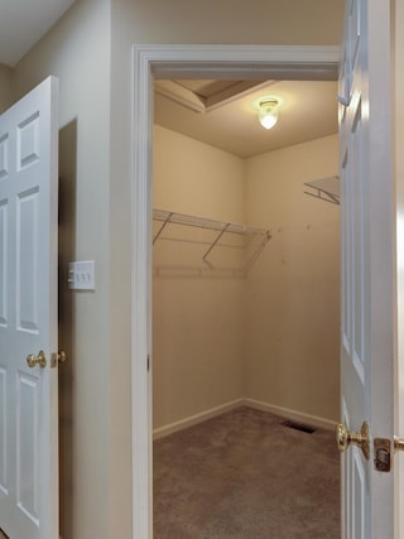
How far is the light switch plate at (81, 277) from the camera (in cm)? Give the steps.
Edge pixels: (81, 260), (81, 290)
True span ≈ 12.7 cm
Apparent span = 290 - 260 = 30 px
Focal length ≈ 360 px
Distance = focal length * true span / apparent span = 360 * 12.7 / 30 = 152.4 cm
